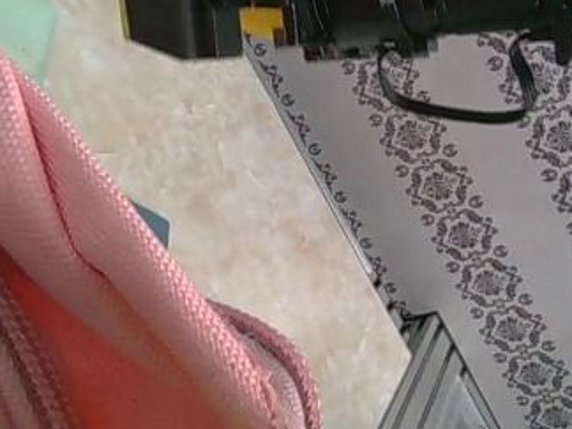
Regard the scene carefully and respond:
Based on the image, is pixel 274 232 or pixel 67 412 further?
pixel 274 232

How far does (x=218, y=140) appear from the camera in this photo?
56.9cm

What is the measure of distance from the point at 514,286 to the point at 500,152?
5.82 inches

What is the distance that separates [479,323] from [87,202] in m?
0.721

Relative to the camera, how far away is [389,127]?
2.326 ft

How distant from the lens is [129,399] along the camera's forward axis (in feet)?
0.320

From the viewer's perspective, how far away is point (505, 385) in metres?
0.775

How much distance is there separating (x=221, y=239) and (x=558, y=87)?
1.109ft

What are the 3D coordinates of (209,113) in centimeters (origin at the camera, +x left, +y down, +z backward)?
(6.2, -8.2, -57.0)

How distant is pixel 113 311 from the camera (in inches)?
3.58

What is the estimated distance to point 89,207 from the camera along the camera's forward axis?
87 millimetres

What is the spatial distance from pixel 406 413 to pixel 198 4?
0.482m

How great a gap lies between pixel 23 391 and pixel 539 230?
0.656 m

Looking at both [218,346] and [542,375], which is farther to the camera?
[542,375]

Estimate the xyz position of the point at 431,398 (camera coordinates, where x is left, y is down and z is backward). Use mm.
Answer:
(-148, 186, -701)

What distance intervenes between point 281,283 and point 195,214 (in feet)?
0.331

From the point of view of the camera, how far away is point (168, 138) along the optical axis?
1.709 ft

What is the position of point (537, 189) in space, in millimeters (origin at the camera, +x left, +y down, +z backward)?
(-245, -24, -670)

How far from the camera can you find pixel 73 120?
1.485 feet

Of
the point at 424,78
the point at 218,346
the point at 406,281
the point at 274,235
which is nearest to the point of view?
the point at 218,346

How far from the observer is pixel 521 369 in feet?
2.486

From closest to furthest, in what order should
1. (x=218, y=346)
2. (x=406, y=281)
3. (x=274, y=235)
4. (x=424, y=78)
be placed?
(x=218, y=346) → (x=274, y=235) → (x=424, y=78) → (x=406, y=281)

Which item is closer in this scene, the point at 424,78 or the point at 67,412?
the point at 67,412
